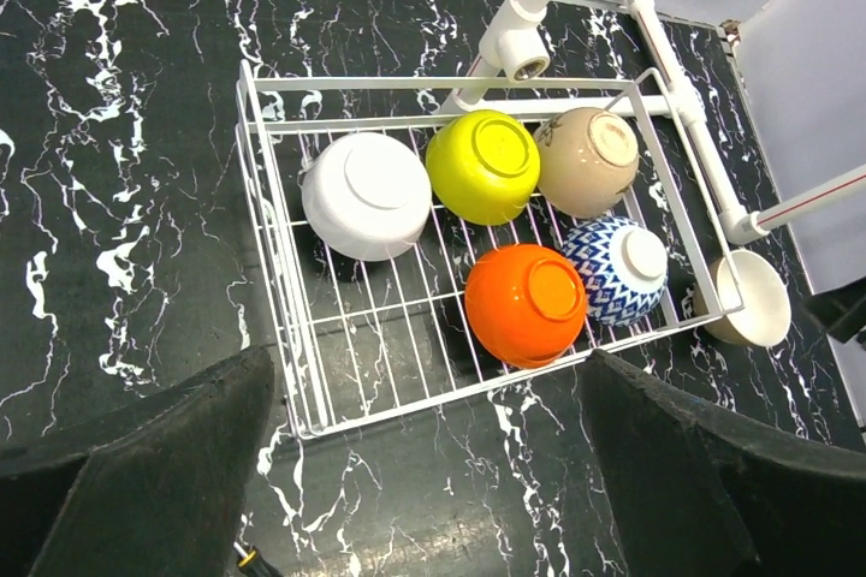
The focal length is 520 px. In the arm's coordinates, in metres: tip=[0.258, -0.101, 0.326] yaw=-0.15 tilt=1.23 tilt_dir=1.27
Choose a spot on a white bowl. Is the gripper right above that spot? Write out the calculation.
White bowl: pixel (367, 192)
Going straight down, the gripper lands at: (293, 420)
Gap right in the picture ~ 0.036 m
Gap up in the picture ~ 0.168 m
Picture right, in the arm's axes = (cos(yaw), sin(yaw)) = (cos(-0.15), sin(-0.15)) = (0.989, -0.149)
Picture up, in the arm's axes = (-sin(yaw), cos(yaw)) = (0.149, 0.989)
Move = gap right * picture right + gap up * picture up = 0.036 * (0.989, -0.149) + 0.168 * (0.149, 0.989) = (0.061, 0.161) m
Goal = tip + move = (0.258, -0.101) + (0.061, 0.161) = (0.319, 0.060) m
Length of the move = sqrt(0.061**2 + 0.161**2) = 0.172 m
Lined up (within 0.02 m)? 0.172 >= 0.02, so no
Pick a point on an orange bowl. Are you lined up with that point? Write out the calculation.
Orange bowl: pixel (527, 303)
Going straight down, the gripper lands at: (293, 420)
Gap right in the picture ~ 0.175 m
Gap up in the picture ~ 0.096 m
Picture right, in the arm's axes = (cos(yaw), sin(yaw)) = (cos(-0.15), sin(-0.15)) = (0.989, -0.149)
Picture up, in the arm's axes = (-sin(yaw), cos(yaw)) = (0.149, 0.989)
Move = gap right * picture right + gap up * picture up = 0.175 * (0.989, -0.149) + 0.096 * (0.149, 0.989) = (0.187, 0.069) m
Goal = tip + move = (0.258, -0.101) + (0.187, 0.069) = (0.445, -0.032) m
Length of the move = sqrt(0.187**2 + 0.069**2) = 0.199 m
Lined up (within 0.02 m)? 0.199 >= 0.02, so no
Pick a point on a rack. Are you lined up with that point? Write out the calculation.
Rack: pixel (385, 357)
Going straight down, the gripper lands at: (293, 420)
Gap right in the picture ~ 0.085 m
Gap up in the picture ~ 0.062 m
Picture right, in the arm's axes = (cos(yaw), sin(yaw)) = (cos(-0.15), sin(-0.15)) = (0.989, -0.149)
Picture up, in the arm's axes = (-sin(yaw), cos(yaw)) = (0.149, 0.989)
Move = gap right * picture right + gap up * picture up = 0.085 * (0.989, -0.149) + 0.062 * (0.149, 0.989) = (0.093, 0.049) m
Goal = tip + move = (0.258, -0.101) + (0.093, 0.049) = (0.351, -0.052) m
Length of the move = sqrt(0.093**2 + 0.049**2) = 0.105 m
Lined up (within 0.02 m)? 0.105 >= 0.02, so no
